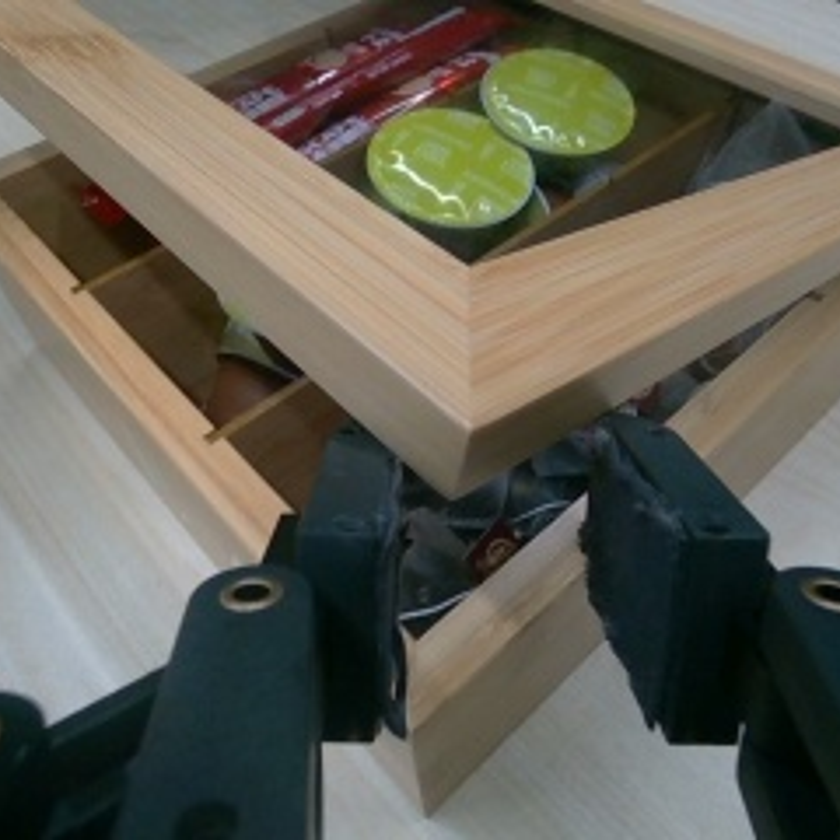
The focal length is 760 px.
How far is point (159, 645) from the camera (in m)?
0.221
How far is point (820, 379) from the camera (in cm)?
21.5
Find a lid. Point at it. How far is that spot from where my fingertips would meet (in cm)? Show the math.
Where the fingertips would meet: at (489, 464), depth ≈ 11.2 cm
Lid: at (558, 99), depth ≈ 25.9 cm
Ahead = object depth − fingertip depth = 25.9 − 11.2 = 14.7 cm
Right of the fingertips ≈ 3.5 cm
Down from the fingertips ≈ -11.6 cm
Distance = √(ahead² + right² + down²) = √(14.7² + 3.5² + (-11.6)²) = 19.0 cm
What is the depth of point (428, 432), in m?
0.080
